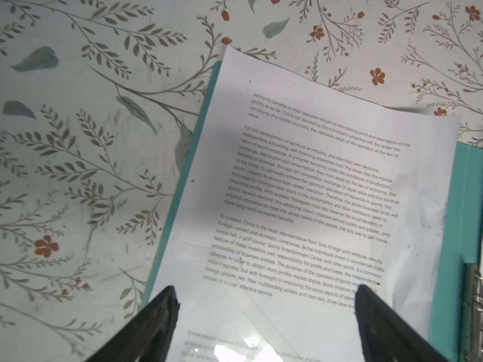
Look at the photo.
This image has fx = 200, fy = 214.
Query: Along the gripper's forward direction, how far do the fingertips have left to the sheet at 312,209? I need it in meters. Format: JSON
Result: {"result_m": 0.082}
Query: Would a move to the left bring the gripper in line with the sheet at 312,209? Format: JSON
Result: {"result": false}
